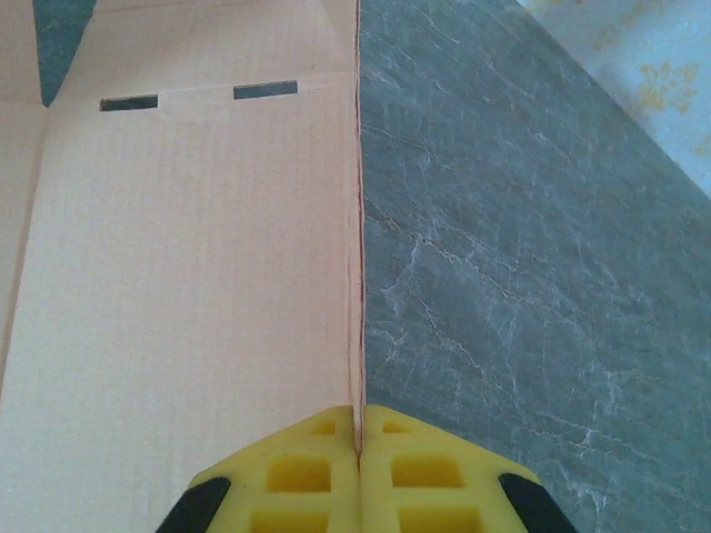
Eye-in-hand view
Operator: For the log: distance between the spot at pixel 139,512 and the spot at pixel 202,412? In millimetres, please. Just the number.
Robot: 27
Operator: For the log: distance between the spot at pixel 433,361 and the spot at pixel 47,436? In millimetres, please. Just the number.
Robot: 150
Operator: For the log: distance between the spot at pixel 174,248 and the spot at pixel 296,69? In millimetres, please. Just the number.
Robot: 73
Operator: I'm trying to figure out if the spot at pixel 296,69 or the spot at pixel 213,317 is closer to the camera. Which?
Robot: spot at pixel 213,317
